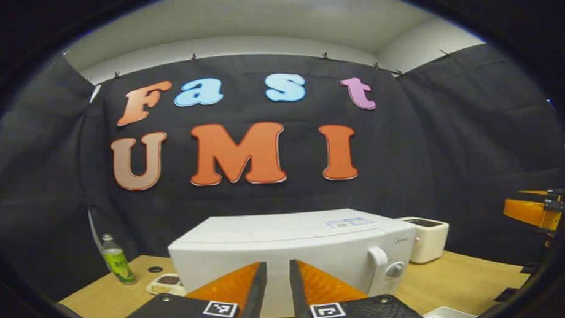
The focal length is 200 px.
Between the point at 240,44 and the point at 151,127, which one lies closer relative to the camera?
the point at 151,127

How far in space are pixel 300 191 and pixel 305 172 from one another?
0.255ft

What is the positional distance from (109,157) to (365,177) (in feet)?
3.53

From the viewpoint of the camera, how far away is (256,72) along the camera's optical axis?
29.66 inches

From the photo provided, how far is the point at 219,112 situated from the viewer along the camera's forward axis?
2.334 feet

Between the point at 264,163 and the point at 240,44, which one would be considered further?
the point at 240,44

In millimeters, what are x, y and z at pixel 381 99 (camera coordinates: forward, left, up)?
(782, -446, 320)

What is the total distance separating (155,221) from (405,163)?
1047mm

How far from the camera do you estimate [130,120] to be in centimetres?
65.9

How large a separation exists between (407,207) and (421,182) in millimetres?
142

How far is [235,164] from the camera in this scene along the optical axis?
0.67m

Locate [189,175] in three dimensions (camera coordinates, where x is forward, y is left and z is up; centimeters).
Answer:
(65.8, 34.0, -6.2)

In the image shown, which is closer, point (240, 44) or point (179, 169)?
point (179, 169)

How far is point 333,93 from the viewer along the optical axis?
0.78 m

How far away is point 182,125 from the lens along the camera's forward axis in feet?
2.26

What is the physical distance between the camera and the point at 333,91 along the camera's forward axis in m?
0.79

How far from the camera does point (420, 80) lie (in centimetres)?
82.0
